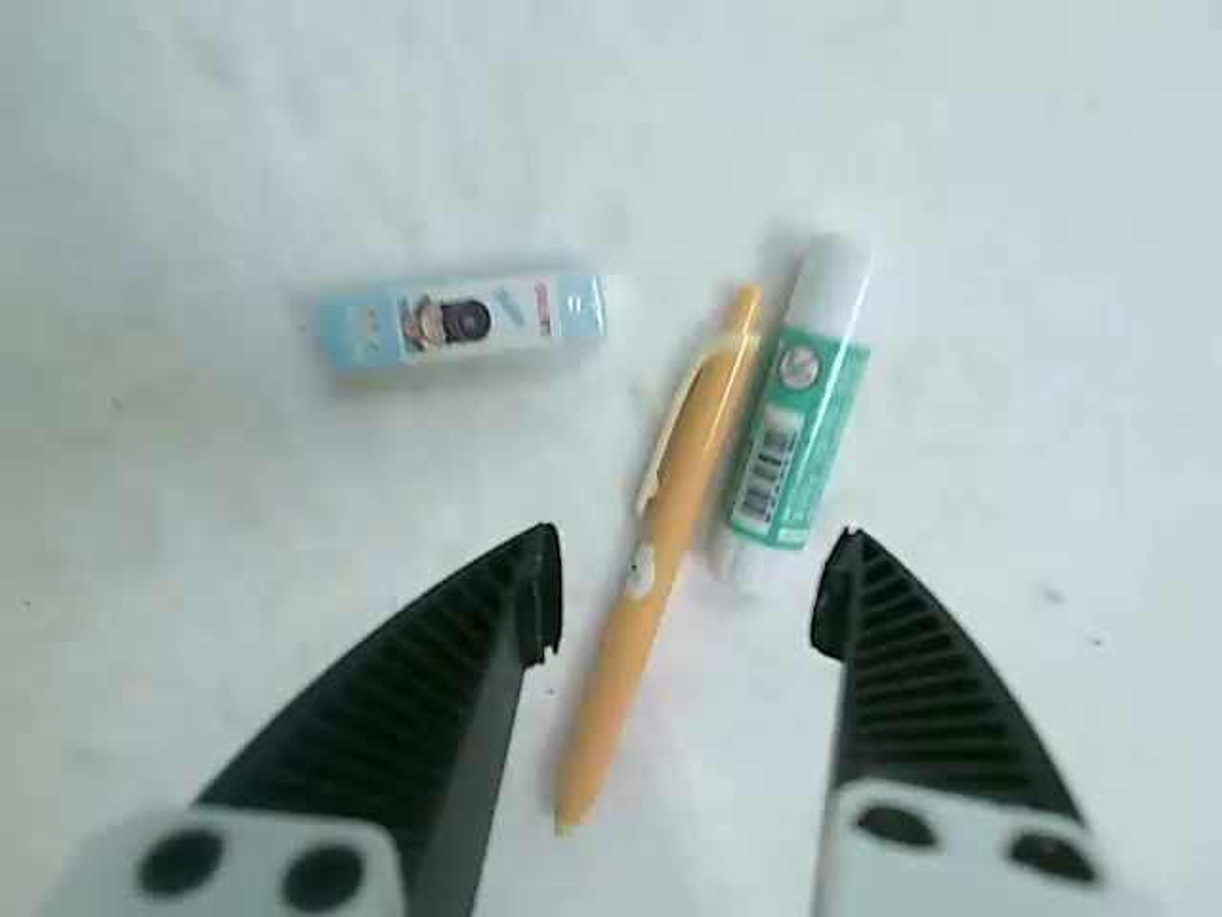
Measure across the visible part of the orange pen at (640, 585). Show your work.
Real size ≈ 14.5 cm
Opposite edges: (558, 813), (748, 287)
Apparent size = √((748 - 558)² + (813 - 287)²) = 559 px
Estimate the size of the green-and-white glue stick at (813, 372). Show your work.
Real size ≈ 8.7 cm
Opposite edges: (742, 587), (857, 245)
Apparent size = √((857 - 742)² + (587 - 245)²) = 361 px
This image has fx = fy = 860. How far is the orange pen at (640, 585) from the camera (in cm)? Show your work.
Distance from the camera = focal length × real size / apparent size = 860 × 14.5 / 559 = 22.3 cm
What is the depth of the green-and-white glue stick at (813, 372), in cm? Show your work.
Distance from the camera = focal length × real size / apparent size = 860 × 8.7 / 361 = 20.7 cm
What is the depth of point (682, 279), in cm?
20.4
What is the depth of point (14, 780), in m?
0.224
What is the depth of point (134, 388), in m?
0.207
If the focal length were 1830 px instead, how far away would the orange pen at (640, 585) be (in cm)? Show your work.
Distance from the camera = focal length × real size / apparent size = 1830 × 14.5 / 559 = 47.5 cm
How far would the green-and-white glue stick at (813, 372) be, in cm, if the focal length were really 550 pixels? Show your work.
Distance from the camera = focal length × real size / apparent size = 550 × 8.7 / 361 = 13.3 cm
